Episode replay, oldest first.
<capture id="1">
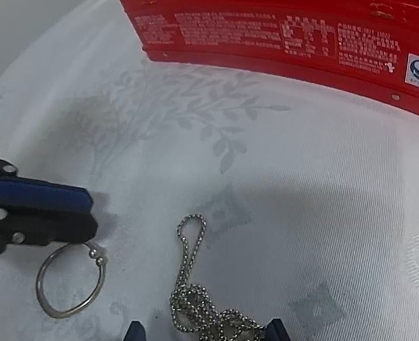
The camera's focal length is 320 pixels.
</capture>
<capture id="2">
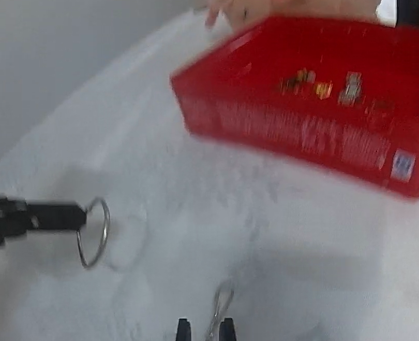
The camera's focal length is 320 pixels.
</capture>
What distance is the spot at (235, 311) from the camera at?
About 181 millimeters.
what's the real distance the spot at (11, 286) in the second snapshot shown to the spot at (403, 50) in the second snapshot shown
About 518 millimeters.
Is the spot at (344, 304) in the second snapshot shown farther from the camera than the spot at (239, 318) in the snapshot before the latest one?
Yes.
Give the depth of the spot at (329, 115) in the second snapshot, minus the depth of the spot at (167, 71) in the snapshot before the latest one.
-38 millimeters.
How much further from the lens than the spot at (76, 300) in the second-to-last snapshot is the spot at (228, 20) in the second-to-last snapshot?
About 52 millimeters.
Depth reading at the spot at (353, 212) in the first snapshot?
About 133 millimeters.
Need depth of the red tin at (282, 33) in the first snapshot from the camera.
About 181 millimeters.
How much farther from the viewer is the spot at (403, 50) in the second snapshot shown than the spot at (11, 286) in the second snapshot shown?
About 75 millimeters.
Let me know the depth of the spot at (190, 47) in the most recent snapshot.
About 587 millimeters.
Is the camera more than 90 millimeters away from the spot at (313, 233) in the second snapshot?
Yes.
